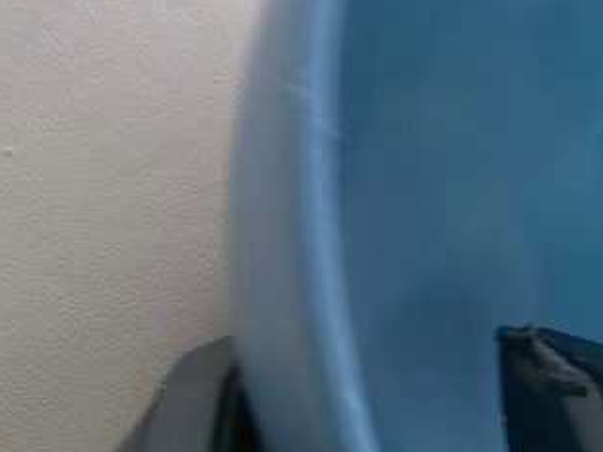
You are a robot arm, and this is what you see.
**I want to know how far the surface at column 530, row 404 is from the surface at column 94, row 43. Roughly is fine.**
approx. 8cm

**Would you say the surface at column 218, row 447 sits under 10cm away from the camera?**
yes

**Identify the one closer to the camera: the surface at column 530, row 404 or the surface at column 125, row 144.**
the surface at column 530, row 404

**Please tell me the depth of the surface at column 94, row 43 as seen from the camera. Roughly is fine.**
approx. 11cm

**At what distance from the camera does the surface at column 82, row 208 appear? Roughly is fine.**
approx. 11cm

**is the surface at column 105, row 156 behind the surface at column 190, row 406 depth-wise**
yes

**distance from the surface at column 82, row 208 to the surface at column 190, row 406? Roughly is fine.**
approx. 4cm

